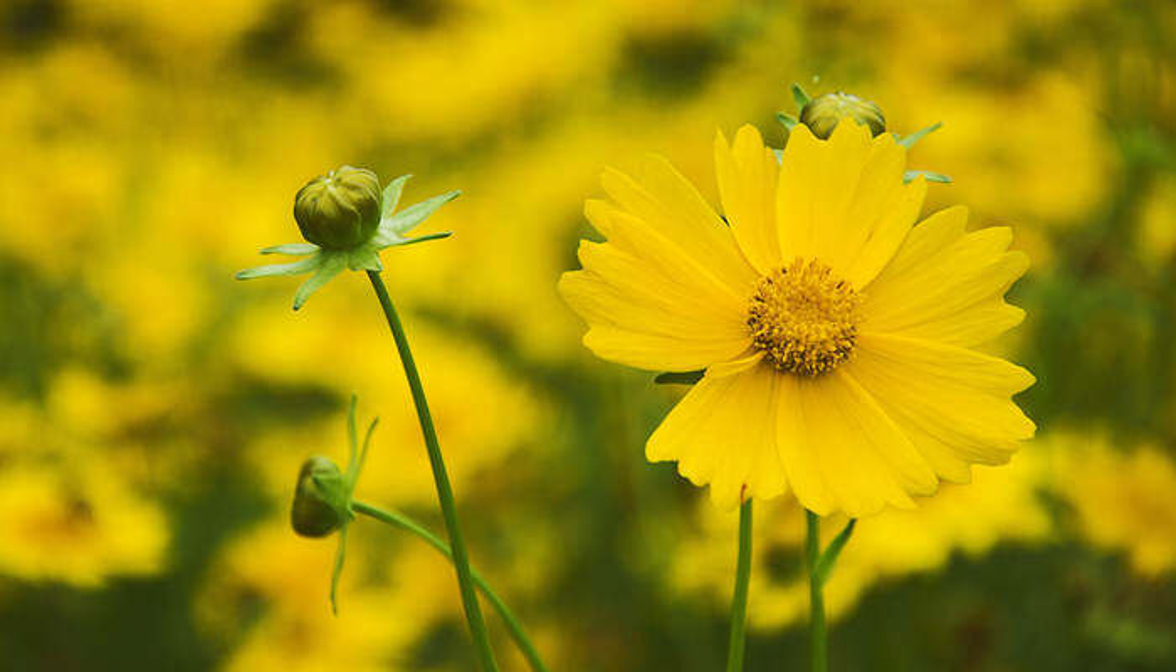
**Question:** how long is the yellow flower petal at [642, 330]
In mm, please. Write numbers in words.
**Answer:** twenty millimetres

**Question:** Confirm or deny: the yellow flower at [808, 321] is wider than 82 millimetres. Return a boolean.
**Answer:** false

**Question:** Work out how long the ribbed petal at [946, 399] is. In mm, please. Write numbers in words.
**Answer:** twenty millimetres

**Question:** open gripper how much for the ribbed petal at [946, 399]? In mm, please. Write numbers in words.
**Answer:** twelve millimetres

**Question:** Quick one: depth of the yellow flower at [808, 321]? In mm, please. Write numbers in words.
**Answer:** two hundred eleven millimetres

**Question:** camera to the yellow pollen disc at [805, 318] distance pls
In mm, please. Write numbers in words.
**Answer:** two hundred eleven millimetres

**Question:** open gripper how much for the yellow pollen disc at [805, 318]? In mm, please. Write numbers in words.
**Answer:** thirteen millimetres

